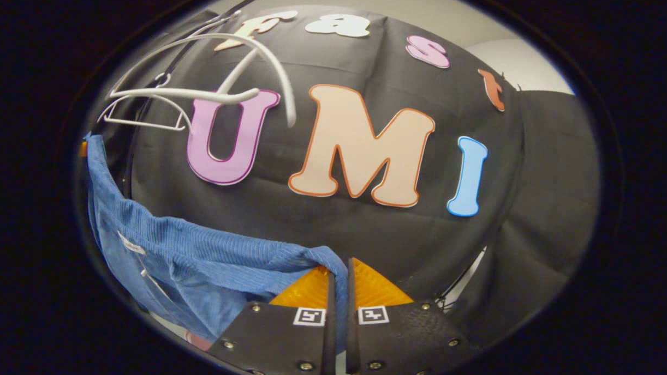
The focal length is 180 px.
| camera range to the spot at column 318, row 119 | 36.2cm |
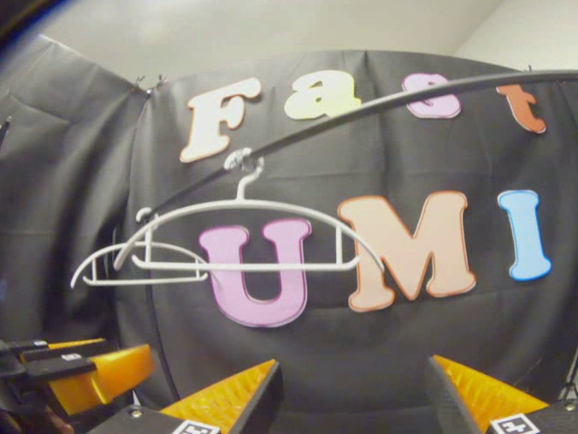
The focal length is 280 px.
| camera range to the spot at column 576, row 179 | 54.1cm |
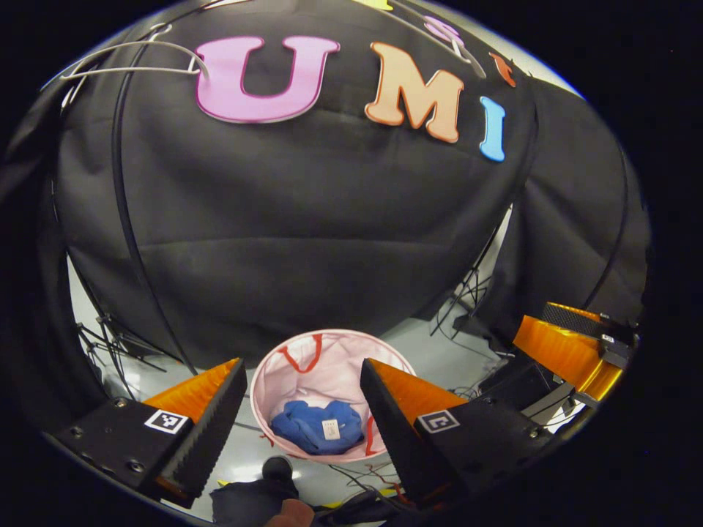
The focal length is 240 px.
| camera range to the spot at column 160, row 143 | 31.1cm |
